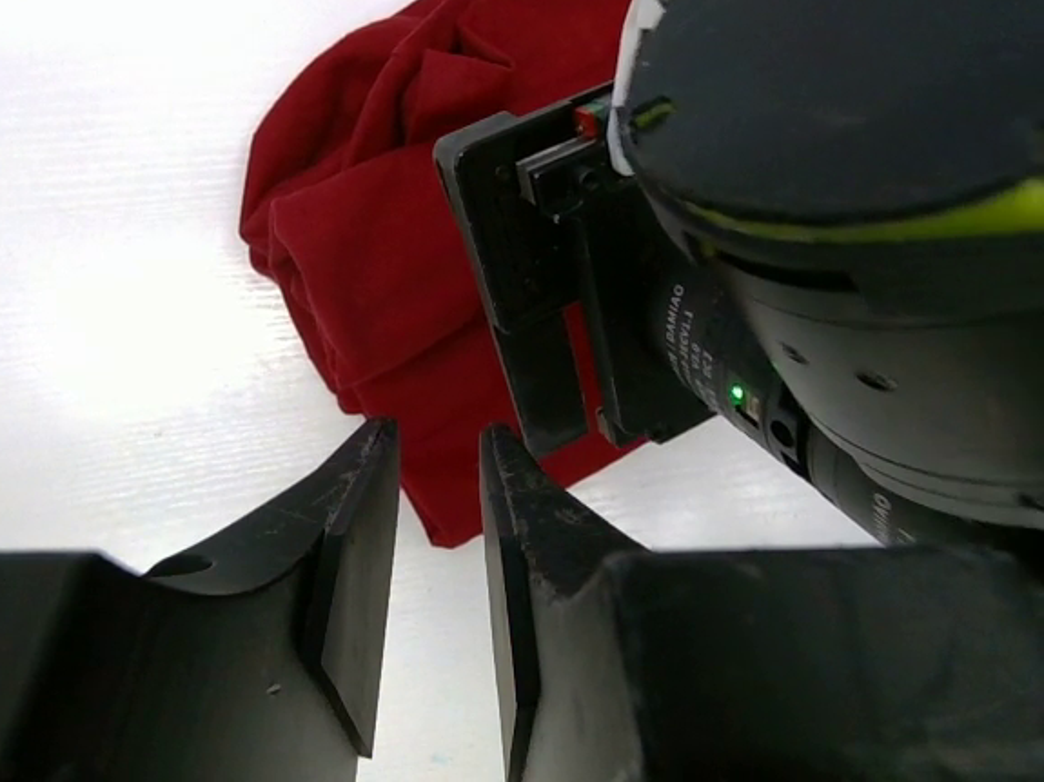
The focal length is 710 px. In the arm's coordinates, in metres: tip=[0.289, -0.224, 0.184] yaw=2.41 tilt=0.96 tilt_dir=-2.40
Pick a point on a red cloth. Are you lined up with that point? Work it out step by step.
Red cloth: pixel (347, 224)
Going straight down, the gripper lands at: (405, 418)
Gap right in the picture ≈ -0.024 m
Gap up in the picture ≈ 0.071 m
Picture right, in the arm's axes = (cos(yaw), sin(yaw)) = (cos(2.41), sin(2.41)) = (-0.744, 0.668)
Picture up, in the arm's axes = (-sin(yaw), cos(yaw)) = (-0.668, -0.744)
Move = gap right × picture right + gap up × picture up = -0.024 × (-0.744, 0.668) + 0.071 × (-0.668, -0.744) = (-0.030, -0.069) m
New position = tip + move = (0.289, -0.224) + (-0.030, -0.069) = (0.259, -0.293) m
Distance to move = √((-0.030)² + (-0.069)²) = 0.075 m
Lined up (within 0.02 m)? 0.075 ≥ 0.02, so no
